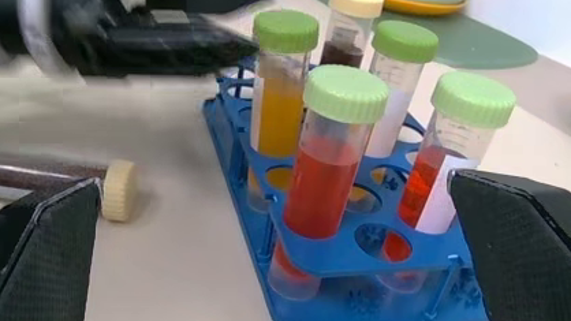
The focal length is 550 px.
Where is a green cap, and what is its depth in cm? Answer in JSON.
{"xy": [344, 94], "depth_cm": 20.3}
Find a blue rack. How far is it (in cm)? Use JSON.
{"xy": [354, 303], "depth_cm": 26.4}
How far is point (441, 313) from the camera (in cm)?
26.7
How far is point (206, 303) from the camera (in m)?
0.265
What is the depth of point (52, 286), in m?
0.079
